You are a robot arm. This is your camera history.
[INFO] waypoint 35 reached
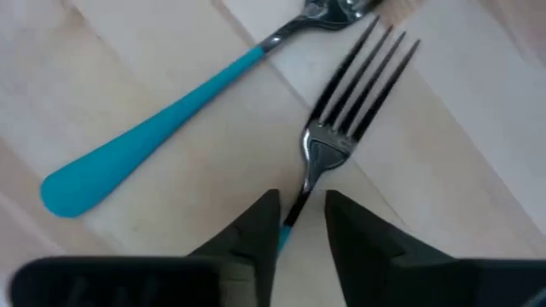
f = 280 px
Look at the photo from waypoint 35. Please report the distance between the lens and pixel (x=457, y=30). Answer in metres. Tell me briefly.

0.11 metres.

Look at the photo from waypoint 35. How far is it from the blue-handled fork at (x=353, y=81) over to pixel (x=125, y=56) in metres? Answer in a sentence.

They're about 0.08 metres apart.

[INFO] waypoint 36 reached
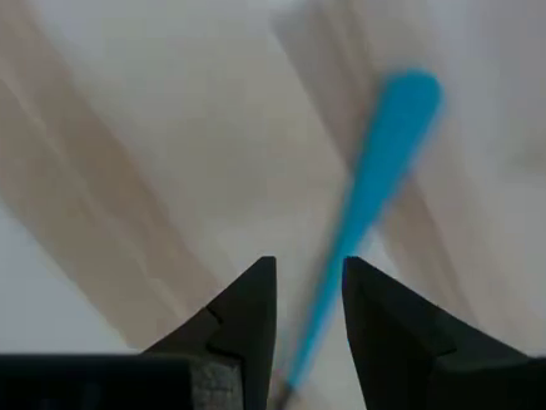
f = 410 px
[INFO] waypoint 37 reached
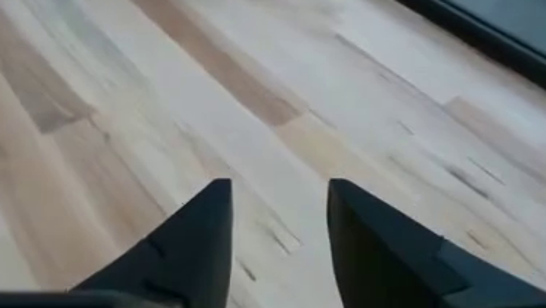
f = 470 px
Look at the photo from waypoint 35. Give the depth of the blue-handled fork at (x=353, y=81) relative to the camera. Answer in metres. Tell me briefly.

Roughly 0.11 metres from the viewpoint.

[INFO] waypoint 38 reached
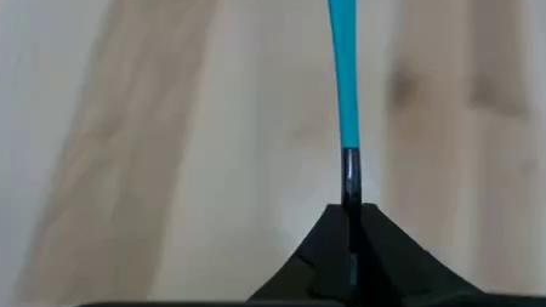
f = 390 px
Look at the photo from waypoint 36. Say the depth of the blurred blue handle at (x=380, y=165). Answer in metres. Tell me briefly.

0.13 metres, roughly.

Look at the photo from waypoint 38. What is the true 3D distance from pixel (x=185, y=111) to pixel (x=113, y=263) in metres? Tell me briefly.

0.06 metres

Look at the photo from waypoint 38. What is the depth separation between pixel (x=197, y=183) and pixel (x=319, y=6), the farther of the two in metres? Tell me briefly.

Close to 0.03 metres.

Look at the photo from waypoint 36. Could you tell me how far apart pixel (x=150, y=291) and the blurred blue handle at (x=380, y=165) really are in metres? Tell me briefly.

Approximately 0.09 metres.

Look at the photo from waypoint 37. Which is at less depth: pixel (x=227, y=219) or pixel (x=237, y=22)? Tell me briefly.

pixel (x=227, y=219)

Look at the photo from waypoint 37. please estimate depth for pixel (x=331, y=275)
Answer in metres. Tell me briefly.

Depth: 0.27 metres.

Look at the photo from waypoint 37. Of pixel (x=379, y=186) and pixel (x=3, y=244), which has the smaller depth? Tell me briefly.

Going with pixel (x=3, y=244).

